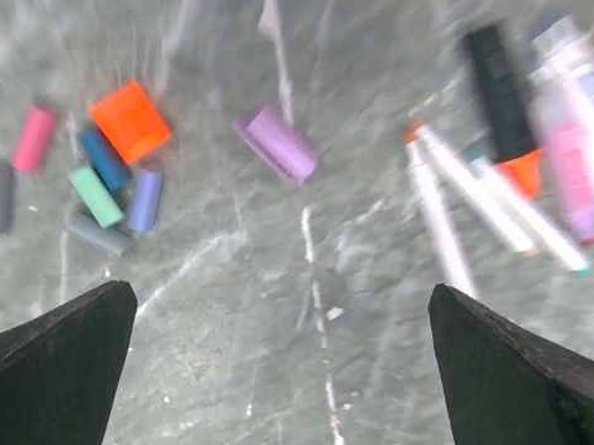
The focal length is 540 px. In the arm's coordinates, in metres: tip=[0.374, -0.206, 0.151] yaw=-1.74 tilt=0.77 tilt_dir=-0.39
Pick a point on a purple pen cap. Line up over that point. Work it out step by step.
Purple pen cap: pixel (280, 147)
Where the gripper would land: (237, 227)
Offset right in the picture ~ 0.020 m
Offset up in the picture ~ 0.043 m
Picture right, in the arm's axes = (cos(yaw), sin(yaw)) = (cos(-1.74), sin(-1.74)) = (-0.168, -0.986)
Picture up, in the arm's axes = (-sin(yaw), cos(yaw)) = (0.986, -0.168)
Move = offset right * picture right + offset up * picture up = 0.020 * (-0.168, -0.986) + 0.043 * (0.986, -0.168) = (0.039, -0.027) m
Target = tip + move = (0.374, -0.206) + (0.039, -0.027) = (0.413, -0.233) m
Distance to move = sqrt(0.039**2 + (-0.027)**2) = 0.047 m
Lined up before moving (within 0.02 m)? 0.047 >= 0.02, so no
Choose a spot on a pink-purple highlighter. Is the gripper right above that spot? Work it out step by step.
Pink-purple highlighter: pixel (562, 134)
Where the gripper would land: (237, 227)
Offset right in the picture ~ 0.186 m
Offset up in the picture ~ 0.052 m
Picture right, in the arm's axes = (cos(yaw), sin(yaw)) = (cos(-1.74), sin(-1.74)) = (-0.168, -0.986)
Picture up, in the arm's axes = (-sin(yaw), cos(yaw)) = (0.986, -0.168)
Move = offset right * picture right + offset up * picture up = 0.186 * (-0.168, -0.986) + 0.052 * (0.986, -0.168) = (0.020, -0.192) m
Target = tip + move = (0.374, -0.206) + (0.020, -0.192) = (0.394, -0.398) m
Distance to move = sqrt(0.020**2 + (-0.192)**2) = 0.193 m
Lined up (within 0.02 m)? 0.193 >= 0.02, so no
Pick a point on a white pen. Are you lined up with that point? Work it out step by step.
White pen: pixel (477, 194)
Where the gripper would land: (237, 227)
Offset right in the picture ~ 0.137 m
Offset up in the picture ~ 0.017 m
Picture right, in the arm's axes = (cos(yaw), sin(yaw)) = (cos(-1.74), sin(-1.74)) = (-0.168, -0.986)
Picture up, in the arm's axes = (-sin(yaw), cos(yaw)) = (0.986, -0.168)
Move = offset right * picture right + offset up * picture up = 0.137 * (-0.168, -0.986) + 0.017 * (0.986, -0.168) = (-0.006, -0.138) m
Target = tip + move = (0.374, -0.206) + (-0.006, -0.138) = (0.368, -0.344) m
Distance to move = sqrt((-0.006)**2 + (-0.138)**2) = 0.138 m
Lined up (within 0.02 m)? 0.138 >= 0.02, so no
